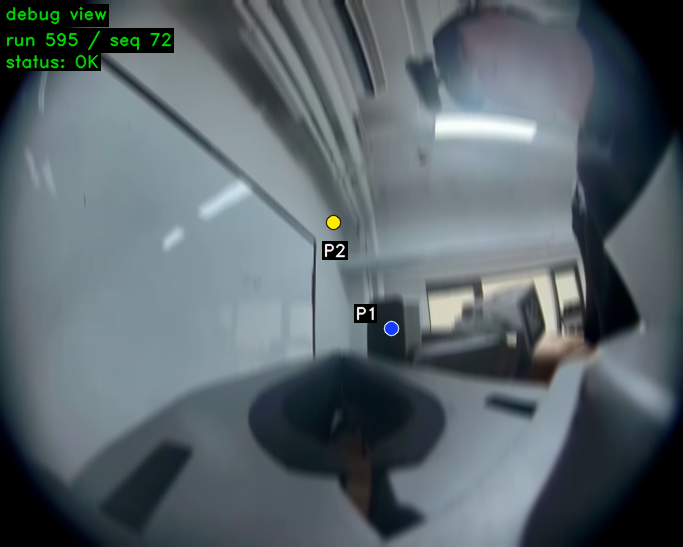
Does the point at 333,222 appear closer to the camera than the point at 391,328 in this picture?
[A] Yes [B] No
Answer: [B] No
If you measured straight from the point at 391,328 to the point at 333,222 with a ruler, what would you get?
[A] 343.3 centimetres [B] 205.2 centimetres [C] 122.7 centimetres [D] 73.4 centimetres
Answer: [B] 205.2 centimetres
